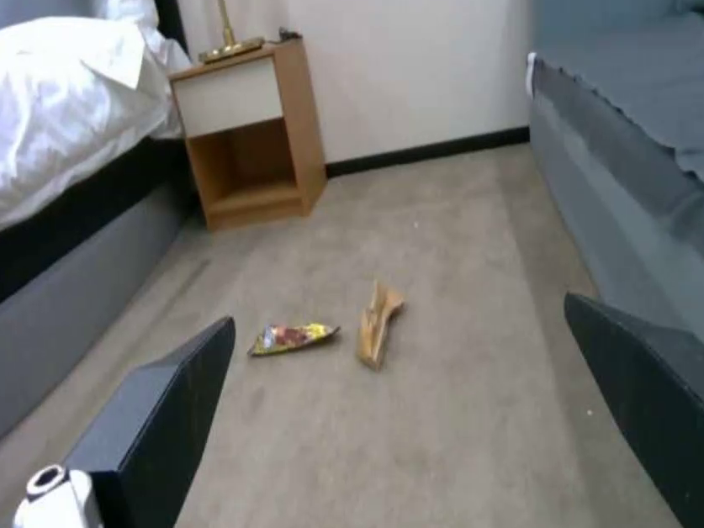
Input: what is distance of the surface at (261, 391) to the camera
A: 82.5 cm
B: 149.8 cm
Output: A
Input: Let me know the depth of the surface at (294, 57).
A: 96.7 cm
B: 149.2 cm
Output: B
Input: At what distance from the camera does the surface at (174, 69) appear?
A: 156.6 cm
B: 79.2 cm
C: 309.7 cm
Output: A
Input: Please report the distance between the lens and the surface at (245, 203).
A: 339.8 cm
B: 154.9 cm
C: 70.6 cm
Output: B
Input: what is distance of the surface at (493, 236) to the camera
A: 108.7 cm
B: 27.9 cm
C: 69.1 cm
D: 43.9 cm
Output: A
